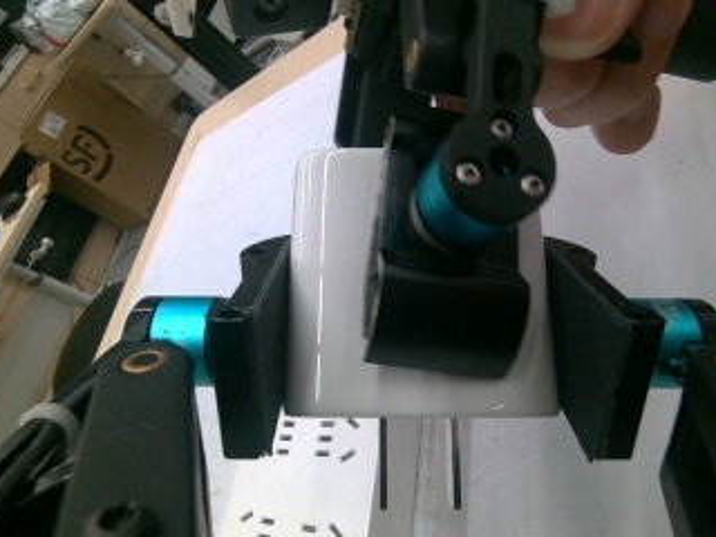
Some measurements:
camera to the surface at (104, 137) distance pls 2.995 m.
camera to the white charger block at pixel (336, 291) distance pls 0.087 m.
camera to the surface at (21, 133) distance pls 2.629 m.
